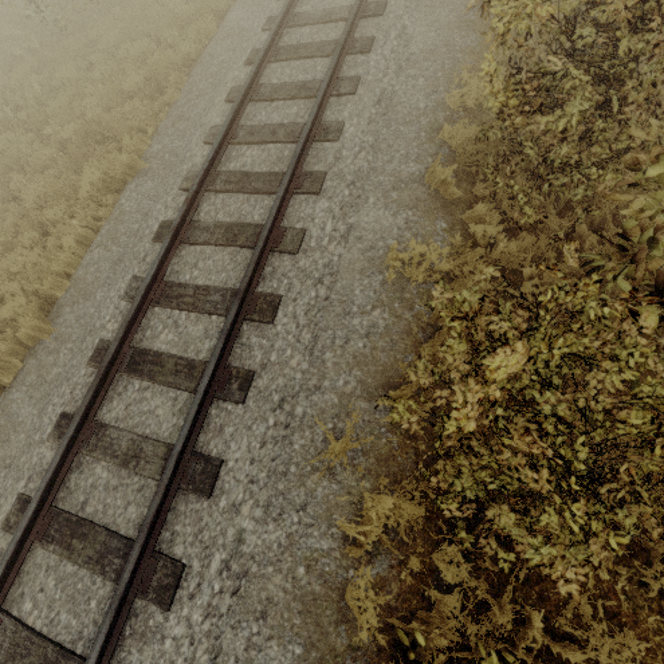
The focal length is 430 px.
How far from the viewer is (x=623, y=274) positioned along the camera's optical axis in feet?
11.1

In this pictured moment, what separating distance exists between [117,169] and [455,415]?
336 inches

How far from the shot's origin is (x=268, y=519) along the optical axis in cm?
454

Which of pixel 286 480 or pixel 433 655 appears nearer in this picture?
pixel 433 655

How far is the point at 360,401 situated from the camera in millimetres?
4825

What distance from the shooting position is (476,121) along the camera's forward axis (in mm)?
6555

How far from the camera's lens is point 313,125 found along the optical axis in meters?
6.58

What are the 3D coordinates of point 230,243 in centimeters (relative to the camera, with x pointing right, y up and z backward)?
(-146, 127, -604)

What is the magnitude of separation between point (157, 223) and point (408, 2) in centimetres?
606

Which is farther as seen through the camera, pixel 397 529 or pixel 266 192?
pixel 266 192

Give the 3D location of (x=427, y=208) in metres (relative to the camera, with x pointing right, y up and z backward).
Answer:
(1.29, 1.68, -5.79)

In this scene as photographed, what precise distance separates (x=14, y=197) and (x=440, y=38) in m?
9.53

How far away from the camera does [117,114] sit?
8793 mm

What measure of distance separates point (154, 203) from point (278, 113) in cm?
260

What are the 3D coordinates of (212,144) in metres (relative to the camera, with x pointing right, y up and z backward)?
(-2.06, 3.24, -7.19)

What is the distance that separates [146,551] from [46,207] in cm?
780

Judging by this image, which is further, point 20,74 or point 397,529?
point 20,74

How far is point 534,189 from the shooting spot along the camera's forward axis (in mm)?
5584

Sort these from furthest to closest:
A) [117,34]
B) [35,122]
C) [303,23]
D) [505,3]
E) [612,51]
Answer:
[117,34] → [35,122] → [303,23] → [612,51] → [505,3]

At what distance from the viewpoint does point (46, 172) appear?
8.89 m

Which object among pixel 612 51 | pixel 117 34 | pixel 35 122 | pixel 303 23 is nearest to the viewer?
pixel 612 51

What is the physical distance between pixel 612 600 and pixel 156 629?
4.24 m

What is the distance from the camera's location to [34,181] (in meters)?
8.94
